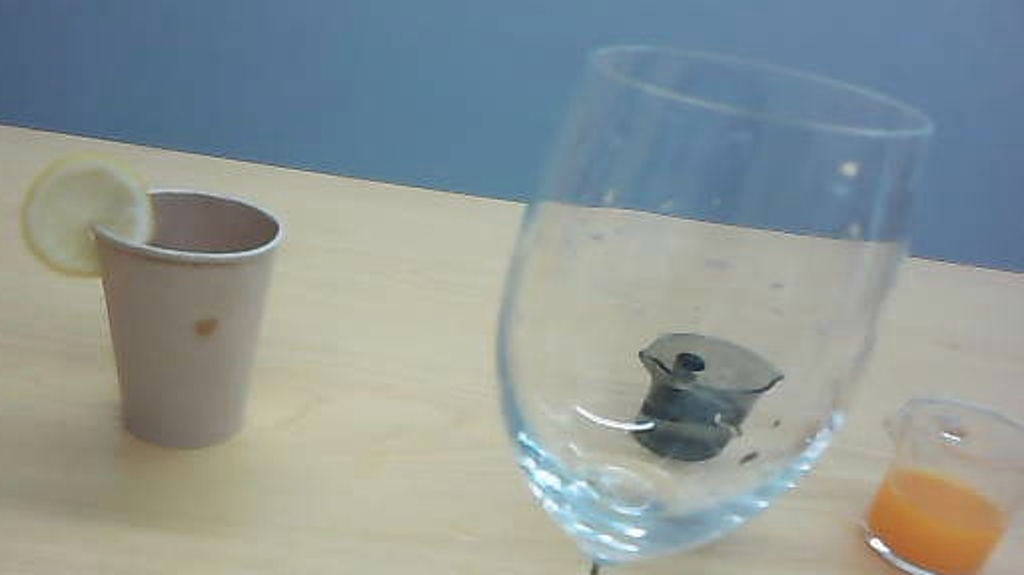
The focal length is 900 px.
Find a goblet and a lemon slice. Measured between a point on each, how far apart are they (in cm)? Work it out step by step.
Goblet: at (705, 336), depth ≈ 16.8 cm
Lemon slice: at (76, 212), depth ≈ 33.9 cm
Difference across the image ≈ 18.8 cm
Depth difference = 33.9 - 16.8 = 17.1 cm
Distance = √(difference across the image² + depth difference²) = √(18.8² + 17.1²) = 25.4 cm
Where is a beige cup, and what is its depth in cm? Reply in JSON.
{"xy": [190, 318], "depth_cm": 35.2}
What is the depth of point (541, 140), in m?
0.739
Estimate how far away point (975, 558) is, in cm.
38.0
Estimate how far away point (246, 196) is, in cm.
67.8
